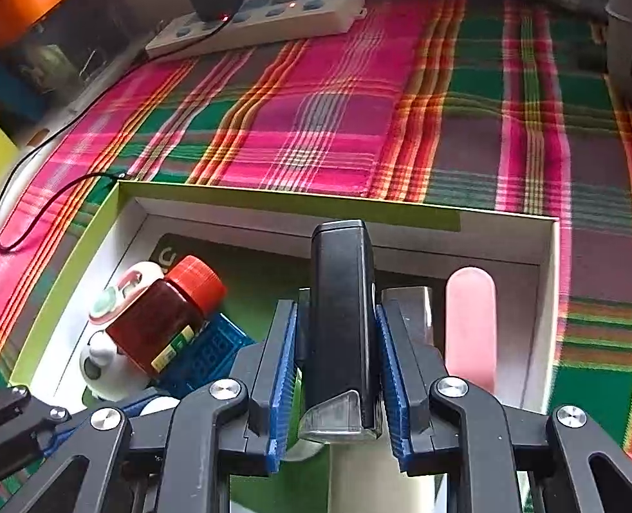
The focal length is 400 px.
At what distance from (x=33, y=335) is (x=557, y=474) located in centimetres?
24.2

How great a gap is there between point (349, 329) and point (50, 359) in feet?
0.638

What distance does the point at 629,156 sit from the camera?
0.162 m

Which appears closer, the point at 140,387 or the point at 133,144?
the point at 140,387

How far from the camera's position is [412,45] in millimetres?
271

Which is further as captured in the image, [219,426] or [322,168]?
[322,168]

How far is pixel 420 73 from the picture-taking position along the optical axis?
248mm

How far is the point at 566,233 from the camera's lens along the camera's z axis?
0.157 m

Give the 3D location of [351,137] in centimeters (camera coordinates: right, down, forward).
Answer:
(2.1, -7.2, 23.1)

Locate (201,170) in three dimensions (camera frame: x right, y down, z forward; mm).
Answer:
(-80, -59, 262)

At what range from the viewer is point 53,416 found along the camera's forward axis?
4.85 inches

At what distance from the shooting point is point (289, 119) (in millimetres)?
258

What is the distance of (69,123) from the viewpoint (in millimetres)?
423

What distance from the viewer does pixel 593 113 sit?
7.27 inches

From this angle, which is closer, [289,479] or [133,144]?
[289,479]

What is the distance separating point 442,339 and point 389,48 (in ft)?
0.765

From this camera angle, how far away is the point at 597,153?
17.1 cm

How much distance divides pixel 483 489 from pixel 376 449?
6.1cm

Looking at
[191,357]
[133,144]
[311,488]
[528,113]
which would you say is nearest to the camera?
[311,488]

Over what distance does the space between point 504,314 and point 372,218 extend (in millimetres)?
68

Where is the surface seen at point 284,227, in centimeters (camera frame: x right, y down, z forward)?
(-1.5, -1.4, 19.4)

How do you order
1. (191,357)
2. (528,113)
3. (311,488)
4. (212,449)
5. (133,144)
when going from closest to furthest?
(212,449) → (311,488) → (191,357) → (528,113) → (133,144)

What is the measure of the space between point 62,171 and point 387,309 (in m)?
0.379
